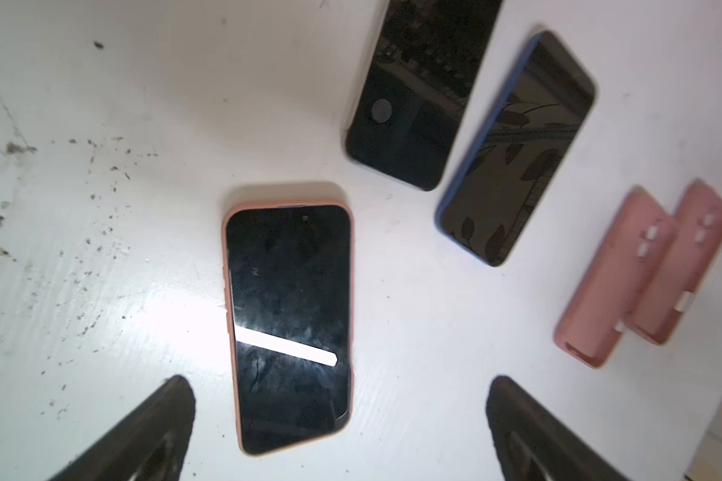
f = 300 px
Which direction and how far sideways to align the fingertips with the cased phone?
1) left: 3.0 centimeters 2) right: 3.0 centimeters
1)
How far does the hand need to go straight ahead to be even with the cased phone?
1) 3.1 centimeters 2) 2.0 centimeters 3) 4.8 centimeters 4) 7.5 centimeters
4)
